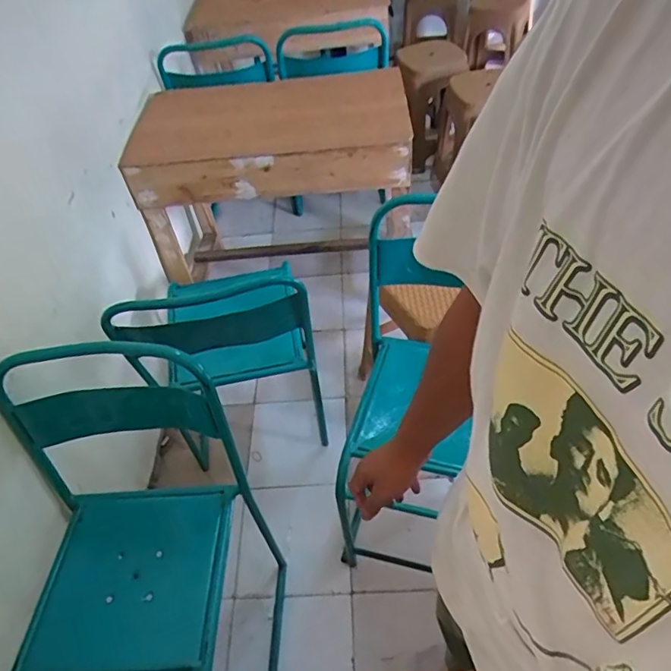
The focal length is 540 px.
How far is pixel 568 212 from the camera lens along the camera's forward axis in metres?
0.254

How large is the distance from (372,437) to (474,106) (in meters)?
1.506

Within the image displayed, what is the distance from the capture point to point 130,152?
1362 mm

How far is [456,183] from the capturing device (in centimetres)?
38.3

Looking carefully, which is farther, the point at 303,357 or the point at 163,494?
the point at 303,357

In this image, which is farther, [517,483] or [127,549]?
[127,549]

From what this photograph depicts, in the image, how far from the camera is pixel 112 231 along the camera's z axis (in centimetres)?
133.9

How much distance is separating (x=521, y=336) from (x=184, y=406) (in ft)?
2.488

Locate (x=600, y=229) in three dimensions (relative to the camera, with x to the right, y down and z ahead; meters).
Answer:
(0.118, -0.047, 0.239)

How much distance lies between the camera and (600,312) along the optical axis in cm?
24.5

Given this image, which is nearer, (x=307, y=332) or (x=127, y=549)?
(x=127, y=549)

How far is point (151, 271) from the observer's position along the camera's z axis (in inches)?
60.89

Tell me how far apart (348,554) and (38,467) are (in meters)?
0.754

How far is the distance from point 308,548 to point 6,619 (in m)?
0.674

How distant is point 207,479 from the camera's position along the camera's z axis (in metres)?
1.554

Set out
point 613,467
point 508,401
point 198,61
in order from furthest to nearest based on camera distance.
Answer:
1. point 198,61
2. point 508,401
3. point 613,467

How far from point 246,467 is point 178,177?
82.2 centimetres

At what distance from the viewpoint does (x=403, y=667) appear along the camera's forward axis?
3.884ft

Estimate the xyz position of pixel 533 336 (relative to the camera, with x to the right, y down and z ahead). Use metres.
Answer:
(0.105, 0.001, 0.285)

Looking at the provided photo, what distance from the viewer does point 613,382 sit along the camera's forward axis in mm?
245

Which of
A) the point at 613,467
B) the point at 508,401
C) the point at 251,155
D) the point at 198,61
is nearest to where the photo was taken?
the point at 613,467

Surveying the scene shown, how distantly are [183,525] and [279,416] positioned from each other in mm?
636

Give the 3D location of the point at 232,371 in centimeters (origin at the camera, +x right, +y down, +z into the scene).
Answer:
(-23.6, 8.3, 123.0)
